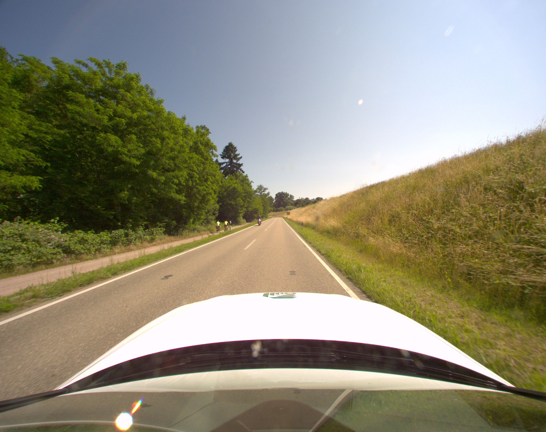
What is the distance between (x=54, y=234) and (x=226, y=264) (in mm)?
9751

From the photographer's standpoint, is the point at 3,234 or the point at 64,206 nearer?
the point at 3,234

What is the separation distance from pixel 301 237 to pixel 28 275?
12.7m

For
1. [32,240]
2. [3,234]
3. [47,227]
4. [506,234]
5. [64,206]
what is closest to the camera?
[506,234]

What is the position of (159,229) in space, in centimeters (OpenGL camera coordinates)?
(-1009, -126, -1751)

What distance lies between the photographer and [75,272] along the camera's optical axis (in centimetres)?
686

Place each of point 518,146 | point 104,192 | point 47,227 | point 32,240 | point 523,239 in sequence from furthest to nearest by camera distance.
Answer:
1. point 104,192
2. point 47,227
3. point 32,240
4. point 518,146
5. point 523,239

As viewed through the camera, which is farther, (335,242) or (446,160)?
(446,160)

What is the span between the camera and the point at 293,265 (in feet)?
20.7

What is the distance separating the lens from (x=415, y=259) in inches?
207

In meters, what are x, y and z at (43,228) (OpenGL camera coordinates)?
(-10.65, -0.64, -9.33)

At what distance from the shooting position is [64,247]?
982cm

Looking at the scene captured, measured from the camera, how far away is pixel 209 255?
792cm

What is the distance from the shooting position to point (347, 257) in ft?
22.4

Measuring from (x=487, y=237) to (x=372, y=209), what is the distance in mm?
8212

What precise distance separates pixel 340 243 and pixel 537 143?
24.0ft

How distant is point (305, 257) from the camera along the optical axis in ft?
24.0

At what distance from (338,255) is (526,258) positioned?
418 centimetres

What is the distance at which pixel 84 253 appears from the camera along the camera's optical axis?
1033 cm

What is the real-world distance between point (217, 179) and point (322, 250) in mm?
18101

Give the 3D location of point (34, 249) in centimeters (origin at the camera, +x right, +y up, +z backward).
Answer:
(-1035, -146, -871)

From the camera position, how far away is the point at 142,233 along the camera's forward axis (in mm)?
14388

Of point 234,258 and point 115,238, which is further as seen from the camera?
point 115,238
